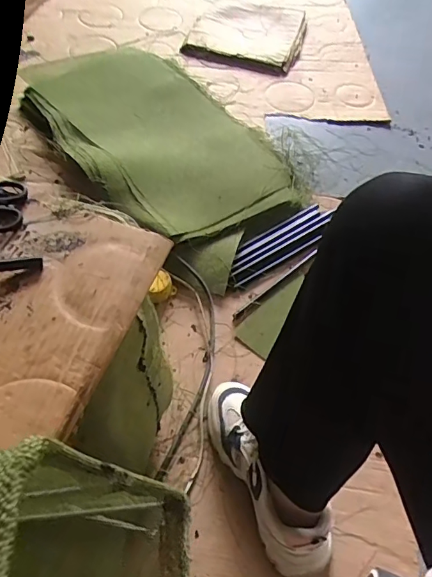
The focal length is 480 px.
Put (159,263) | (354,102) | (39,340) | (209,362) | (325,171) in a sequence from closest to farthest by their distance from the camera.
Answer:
(39,340) < (159,263) < (209,362) < (325,171) < (354,102)

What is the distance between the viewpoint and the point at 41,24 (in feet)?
3.964

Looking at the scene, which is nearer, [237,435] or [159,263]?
[159,263]

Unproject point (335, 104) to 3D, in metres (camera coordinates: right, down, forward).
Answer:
(0.281, -0.434, 1.124)

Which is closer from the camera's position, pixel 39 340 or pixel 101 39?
pixel 39 340

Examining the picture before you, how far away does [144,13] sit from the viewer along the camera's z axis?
51.52 inches

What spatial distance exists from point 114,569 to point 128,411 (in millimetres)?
298

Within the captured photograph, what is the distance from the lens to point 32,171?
957mm

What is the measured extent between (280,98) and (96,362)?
36.79 inches

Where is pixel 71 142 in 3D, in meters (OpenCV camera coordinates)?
(-0.292, -0.293, 0.958)

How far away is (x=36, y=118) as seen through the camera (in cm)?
101.6

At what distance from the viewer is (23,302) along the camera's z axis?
0.417m

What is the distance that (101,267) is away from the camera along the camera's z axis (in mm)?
438

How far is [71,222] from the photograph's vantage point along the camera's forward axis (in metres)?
0.465

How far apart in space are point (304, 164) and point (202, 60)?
41.3cm

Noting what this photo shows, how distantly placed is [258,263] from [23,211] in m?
0.475

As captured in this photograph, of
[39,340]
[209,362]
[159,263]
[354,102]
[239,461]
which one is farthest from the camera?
[354,102]

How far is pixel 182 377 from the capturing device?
74.8 centimetres

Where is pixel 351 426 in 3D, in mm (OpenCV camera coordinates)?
(125, 128, 441)

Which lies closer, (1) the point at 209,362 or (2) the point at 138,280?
(2) the point at 138,280

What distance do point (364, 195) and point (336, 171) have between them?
2.238 feet

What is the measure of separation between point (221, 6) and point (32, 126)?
0.676 metres

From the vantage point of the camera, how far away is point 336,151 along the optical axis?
1045mm
